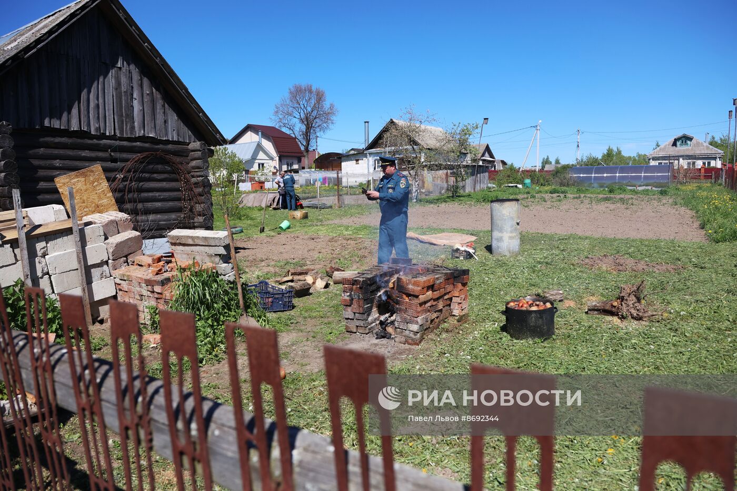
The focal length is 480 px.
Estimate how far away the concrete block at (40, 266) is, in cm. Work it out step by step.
Edges: (36, 257), (41, 277)
Real size: about 27.0 cm
Size in pixels = sqrt((41 - 36)^2 + (277 - 257)^2) = 21 px
Distance from the camera = focal length * real size / size in pixels = 480 * 27.0 / 21 = 617.1 cm
